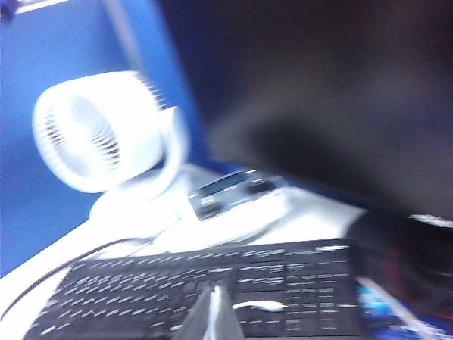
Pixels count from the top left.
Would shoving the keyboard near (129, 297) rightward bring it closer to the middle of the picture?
yes

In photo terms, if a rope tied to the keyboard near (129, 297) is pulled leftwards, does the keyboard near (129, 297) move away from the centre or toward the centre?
away from the centre

